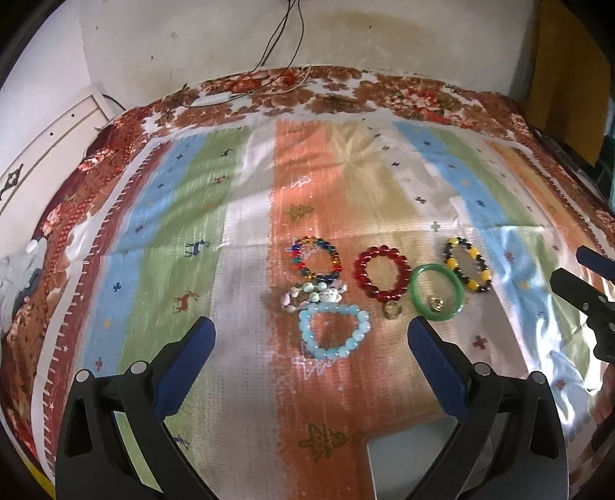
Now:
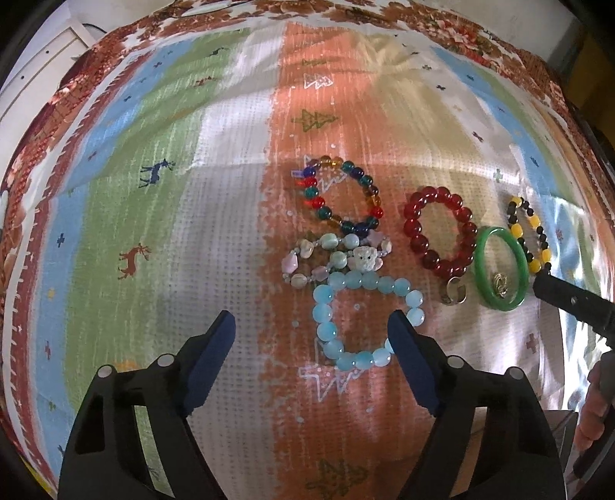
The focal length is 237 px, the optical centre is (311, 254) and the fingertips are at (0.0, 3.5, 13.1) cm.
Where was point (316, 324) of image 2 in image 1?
[301, 332]
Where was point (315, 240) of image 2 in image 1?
[300, 287]
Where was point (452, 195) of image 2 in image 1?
[391, 249]
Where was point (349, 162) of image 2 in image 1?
[321, 239]
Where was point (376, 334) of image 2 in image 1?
[340, 339]
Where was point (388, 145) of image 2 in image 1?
[347, 223]
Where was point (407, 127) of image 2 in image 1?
[362, 207]
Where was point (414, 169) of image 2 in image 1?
[364, 237]
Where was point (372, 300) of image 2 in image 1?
[336, 318]
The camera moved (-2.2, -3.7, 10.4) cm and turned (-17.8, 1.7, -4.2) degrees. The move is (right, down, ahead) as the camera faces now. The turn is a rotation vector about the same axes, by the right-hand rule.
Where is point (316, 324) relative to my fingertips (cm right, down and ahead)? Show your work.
In image 1: (301, 332)
Lens distortion: small
Corrected for the turn = (301, 332) rotated by (17.8, -1.7, 4.2) degrees = (292, 255)
Shift in y = 255 − 324 = -69 px
Pixels from centre = 255 − 254 = 1 px
Depth = (focal length × move down − pixels from centre × move ahead) / shift = (237 × (-3.7) − 1 × 10.4) / (-69) = (-876.9 − 10.4) / (-69) = -887.3 / (-69) = 12.9 cm
Right of the camera ≈ 0.3 cm
Down from the camera ≈ 4.0 cm
From the fingertips = (right, down, depth) − fingertips = (0.3, 4.0, 12.9) − (0.0, 3.5, 13.1) = (0.3, 0.5, -0.2) cm
Between the fingers? yes
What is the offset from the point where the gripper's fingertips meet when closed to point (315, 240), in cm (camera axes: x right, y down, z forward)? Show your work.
In image 1: (300, 287)
Lens distortion: small
Corrected for the turn = (300, 287) rotated by (17.8, -1.7, 4.2) degrees = (293, 212)
Shift in y = 212 − 240 = -28 px
Pixels from centre = 212 − 254 = -42 px
Depth = (focal length × move down − pixels from centre × move ahead) / shift = (237 × (-3.7) − (-42) × 10.4) / (-28) = (-876.9 − (-436.8)) / (-28) = -440.1 / (-28) = 15.7 cm
Right of the camera = (x − centre x) × depth / focal length = (315 − 311) × 15.7 / 237 = 0.3 cm
Down from the camera = (y − centre y) × depth / focal length = (240 − 254) × 15.7 / 237 = -0.9 cm
From the fingertips = (right, down, depth) − fingertips = (0.3, -0.9, 15.7) − (0.0, 3.5, 13.1) = (0.3, -4.4, 2.6) cm
Between the fingers? no
